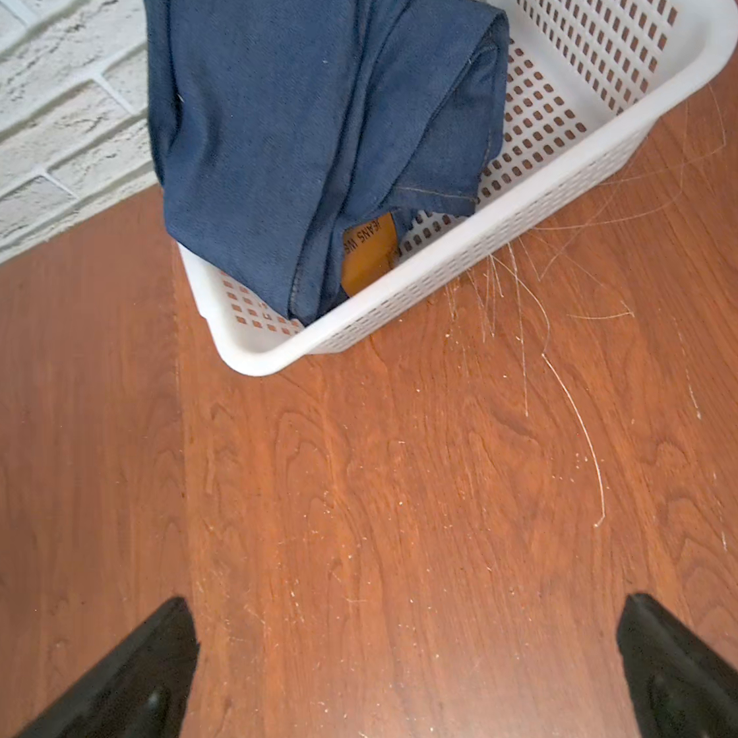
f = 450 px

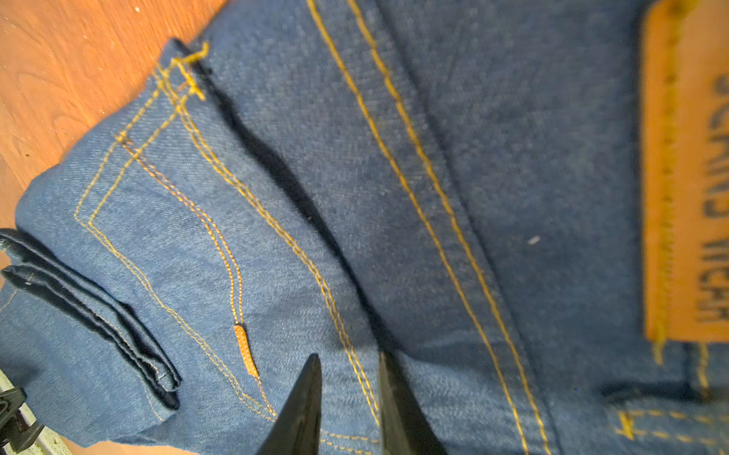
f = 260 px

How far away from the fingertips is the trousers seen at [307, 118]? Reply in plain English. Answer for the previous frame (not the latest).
The trousers seen at [307, 118] sits 0.310 m from the gripper's fingertips.
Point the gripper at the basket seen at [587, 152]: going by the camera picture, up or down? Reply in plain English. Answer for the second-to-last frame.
Per the wrist feed, pointing the jaws at the basket seen at [587, 152] needs a move up.
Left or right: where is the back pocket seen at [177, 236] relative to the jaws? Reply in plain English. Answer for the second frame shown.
Compared with the jaws, the back pocket seen at [177, 236] is off to the left.
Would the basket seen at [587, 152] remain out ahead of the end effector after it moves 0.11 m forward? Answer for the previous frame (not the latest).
Yes.
